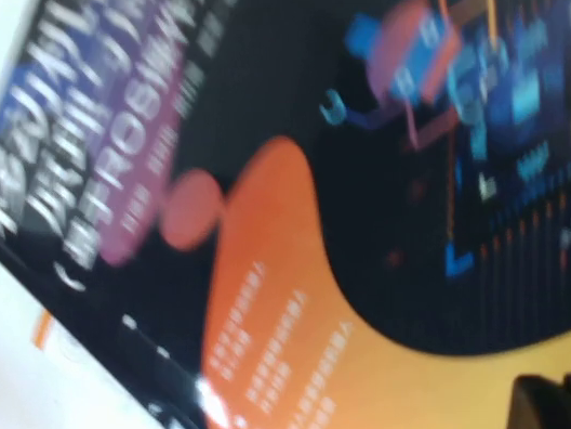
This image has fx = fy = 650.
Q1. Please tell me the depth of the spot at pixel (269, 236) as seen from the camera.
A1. 18.2 centimetres

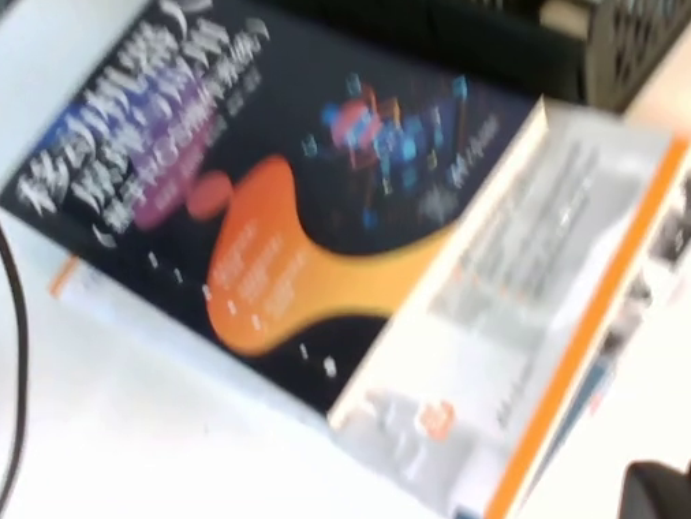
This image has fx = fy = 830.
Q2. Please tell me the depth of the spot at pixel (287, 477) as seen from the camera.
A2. 39.4 centimetres

